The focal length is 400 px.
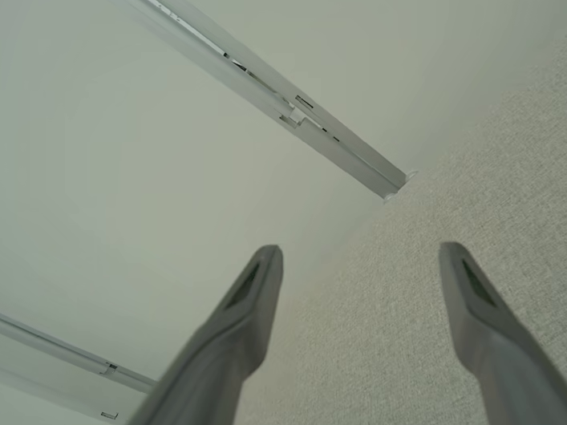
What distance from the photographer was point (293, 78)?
27.88 inches

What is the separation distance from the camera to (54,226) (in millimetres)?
999

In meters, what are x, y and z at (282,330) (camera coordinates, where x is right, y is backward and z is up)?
(0.000, -0.514, -0.153)

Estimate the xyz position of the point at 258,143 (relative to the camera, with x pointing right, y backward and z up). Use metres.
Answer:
(-0.045, -0.790, 0.134)

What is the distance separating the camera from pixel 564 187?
0.224 metres

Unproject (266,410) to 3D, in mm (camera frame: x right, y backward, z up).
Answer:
(-17, -417, -209)

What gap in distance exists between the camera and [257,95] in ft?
2.418

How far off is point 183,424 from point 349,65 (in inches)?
26.98

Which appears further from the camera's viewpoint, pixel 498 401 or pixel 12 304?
pixel 12 304

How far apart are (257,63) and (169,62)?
0.154 meters

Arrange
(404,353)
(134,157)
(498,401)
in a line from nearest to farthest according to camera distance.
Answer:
(498,401) < (404,353) < (134,157)

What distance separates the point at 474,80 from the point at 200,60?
47.5cm

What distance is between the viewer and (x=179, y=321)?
1135 millimetres

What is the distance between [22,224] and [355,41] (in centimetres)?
86.5

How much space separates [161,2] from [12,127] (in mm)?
419

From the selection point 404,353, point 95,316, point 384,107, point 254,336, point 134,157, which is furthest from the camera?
point 95,316

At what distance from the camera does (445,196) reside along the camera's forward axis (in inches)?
13.47

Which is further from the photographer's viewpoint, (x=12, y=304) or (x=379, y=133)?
(x=12, y=304)

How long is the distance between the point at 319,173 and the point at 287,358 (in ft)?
1.433

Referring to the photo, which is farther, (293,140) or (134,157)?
(134,157)

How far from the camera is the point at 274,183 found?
0.835m

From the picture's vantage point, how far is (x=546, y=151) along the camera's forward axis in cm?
25.6

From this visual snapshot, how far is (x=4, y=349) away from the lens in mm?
1184
